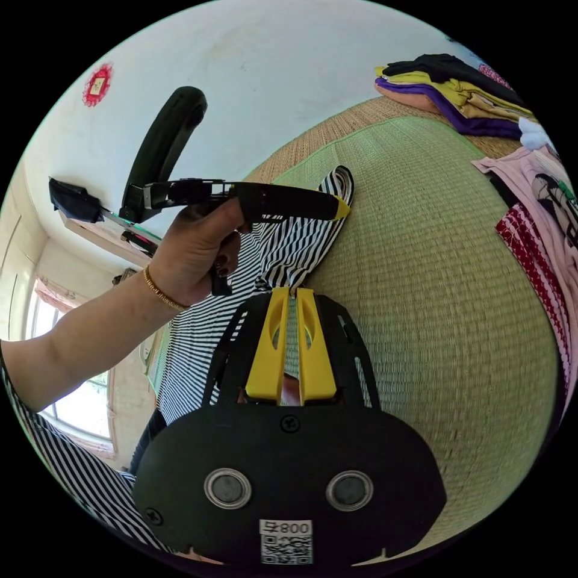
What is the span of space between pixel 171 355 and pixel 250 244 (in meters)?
0.506

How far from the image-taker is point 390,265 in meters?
0.141

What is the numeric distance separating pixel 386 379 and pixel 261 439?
0.114 m

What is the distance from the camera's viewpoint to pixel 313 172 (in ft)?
0.975

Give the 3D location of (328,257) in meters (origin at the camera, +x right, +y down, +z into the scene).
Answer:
(0.044, -0.042, 0.196)

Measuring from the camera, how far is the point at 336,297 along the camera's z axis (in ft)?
0.557

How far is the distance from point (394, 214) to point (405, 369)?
0.504ft

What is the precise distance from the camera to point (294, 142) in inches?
17.83

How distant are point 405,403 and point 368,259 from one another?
5.26 inches

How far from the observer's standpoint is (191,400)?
29.9 cm

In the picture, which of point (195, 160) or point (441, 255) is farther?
point (195, 160)

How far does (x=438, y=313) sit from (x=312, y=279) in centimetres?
13.8

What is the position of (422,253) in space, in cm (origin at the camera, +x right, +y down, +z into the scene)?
(11.8, -3.5, 12.3)

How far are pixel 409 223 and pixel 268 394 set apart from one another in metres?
0.188

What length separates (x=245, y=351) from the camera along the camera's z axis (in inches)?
2.89

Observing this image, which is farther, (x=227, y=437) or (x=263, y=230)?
(x=263, y=230)

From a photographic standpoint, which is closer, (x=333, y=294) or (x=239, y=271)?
(x=333, y=294)

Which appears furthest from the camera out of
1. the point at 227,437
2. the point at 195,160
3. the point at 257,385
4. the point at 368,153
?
the point at 195,160

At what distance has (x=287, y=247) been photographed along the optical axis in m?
0.242

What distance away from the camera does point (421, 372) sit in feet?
0.313

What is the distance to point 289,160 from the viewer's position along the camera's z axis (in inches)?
16.25

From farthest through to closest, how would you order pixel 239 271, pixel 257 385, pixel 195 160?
pixel 195 160, pixel 239 271, pixel 257 385

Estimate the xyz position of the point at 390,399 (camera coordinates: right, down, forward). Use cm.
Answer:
(7.8, 8.4, 10.3)
